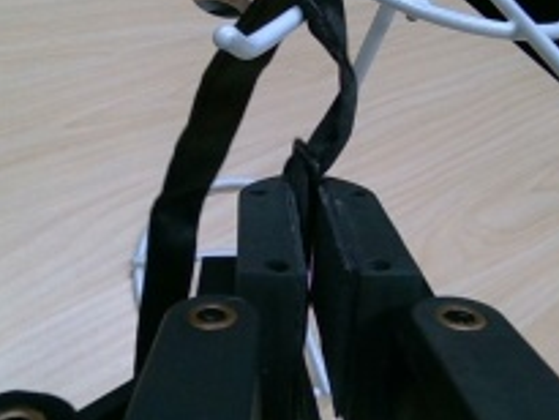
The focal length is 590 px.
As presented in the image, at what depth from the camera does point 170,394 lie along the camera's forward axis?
0.200ft

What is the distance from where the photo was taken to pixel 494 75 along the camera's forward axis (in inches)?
20.61

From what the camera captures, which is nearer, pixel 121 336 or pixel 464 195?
pixel 121 336

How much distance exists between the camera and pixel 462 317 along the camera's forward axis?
0.251ft

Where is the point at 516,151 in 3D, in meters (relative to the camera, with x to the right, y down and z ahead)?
(0.183, -0.045, 0.465)

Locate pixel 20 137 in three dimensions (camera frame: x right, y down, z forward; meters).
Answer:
(-0.150, -0.042, 0.338)

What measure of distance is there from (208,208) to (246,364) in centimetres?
28.3

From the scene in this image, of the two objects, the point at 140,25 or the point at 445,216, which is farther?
the point at 140,25

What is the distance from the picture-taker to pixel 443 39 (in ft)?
1.754

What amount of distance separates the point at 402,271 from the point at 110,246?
25.1cm

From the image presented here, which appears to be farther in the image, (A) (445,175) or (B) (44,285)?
(A) (445,175)

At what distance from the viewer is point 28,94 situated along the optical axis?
361mm

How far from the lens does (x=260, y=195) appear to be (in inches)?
4.49

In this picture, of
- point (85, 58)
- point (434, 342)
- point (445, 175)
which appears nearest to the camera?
point (434, 342)

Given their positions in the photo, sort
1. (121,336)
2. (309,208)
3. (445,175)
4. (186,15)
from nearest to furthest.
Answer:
(309,208) → (121,336) → (445,175) → (186,15)

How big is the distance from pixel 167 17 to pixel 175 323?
1.352 ft

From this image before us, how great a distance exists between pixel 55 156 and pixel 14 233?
0.057 meters

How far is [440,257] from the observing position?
373 millimetres

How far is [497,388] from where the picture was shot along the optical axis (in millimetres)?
62

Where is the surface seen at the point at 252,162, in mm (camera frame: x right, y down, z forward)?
(-18, -30, 379)

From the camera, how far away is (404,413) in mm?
80

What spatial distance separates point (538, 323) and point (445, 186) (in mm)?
109

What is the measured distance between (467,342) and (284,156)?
325 millimetres
